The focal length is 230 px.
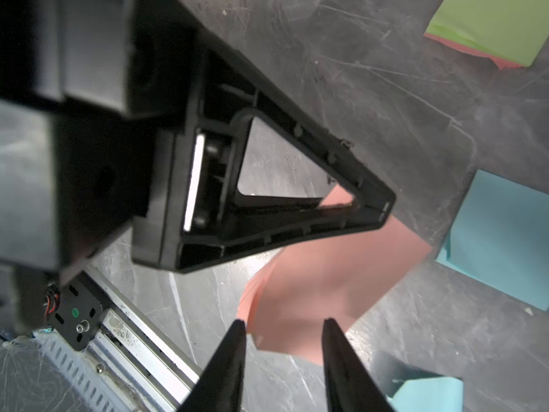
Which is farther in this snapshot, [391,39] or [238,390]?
[391,39]

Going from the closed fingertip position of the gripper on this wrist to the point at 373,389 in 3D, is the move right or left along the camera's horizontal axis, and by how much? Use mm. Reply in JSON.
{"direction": "right", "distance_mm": 24}

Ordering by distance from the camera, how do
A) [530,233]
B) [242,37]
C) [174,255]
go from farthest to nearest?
[242,37]
[530,233]
[174,255]

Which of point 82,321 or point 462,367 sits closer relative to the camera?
point 462,367

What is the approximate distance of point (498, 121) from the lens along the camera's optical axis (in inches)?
6.90

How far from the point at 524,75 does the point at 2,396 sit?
672 millimetres

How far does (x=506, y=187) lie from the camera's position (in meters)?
0.18

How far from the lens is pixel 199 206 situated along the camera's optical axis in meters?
0.07

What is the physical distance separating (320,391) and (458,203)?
0.649 feet

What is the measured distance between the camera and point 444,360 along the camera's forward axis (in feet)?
0.63

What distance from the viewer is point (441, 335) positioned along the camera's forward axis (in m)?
0.19

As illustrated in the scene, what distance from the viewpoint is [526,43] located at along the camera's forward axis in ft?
0.53

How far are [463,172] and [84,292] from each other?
40.4cm

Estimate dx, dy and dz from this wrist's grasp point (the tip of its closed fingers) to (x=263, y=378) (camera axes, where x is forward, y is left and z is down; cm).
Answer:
(13.8, 1.3, 11.1)

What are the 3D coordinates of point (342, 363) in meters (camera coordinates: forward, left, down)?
(0.071, -0.021, 0.044)

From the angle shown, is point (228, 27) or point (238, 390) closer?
point (238, 390)

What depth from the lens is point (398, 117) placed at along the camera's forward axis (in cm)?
19.3

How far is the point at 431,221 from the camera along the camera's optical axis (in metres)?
0.19

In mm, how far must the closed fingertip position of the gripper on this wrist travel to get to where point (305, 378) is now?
166

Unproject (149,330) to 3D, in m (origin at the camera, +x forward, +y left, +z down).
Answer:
(0.268, 0.143, 0.132)

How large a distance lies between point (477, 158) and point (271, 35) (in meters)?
0.20

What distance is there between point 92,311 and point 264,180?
25.5cm

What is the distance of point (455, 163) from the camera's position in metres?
0.18

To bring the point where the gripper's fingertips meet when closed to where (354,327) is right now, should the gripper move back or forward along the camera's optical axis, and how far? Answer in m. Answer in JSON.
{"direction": "forward", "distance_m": 0.113}

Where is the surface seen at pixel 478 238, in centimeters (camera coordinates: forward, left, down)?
(18.2, -16.2, 2.4)

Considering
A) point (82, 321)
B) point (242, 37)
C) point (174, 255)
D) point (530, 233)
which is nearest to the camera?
point (174, 255)

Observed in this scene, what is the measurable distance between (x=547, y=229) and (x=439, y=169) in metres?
0.09
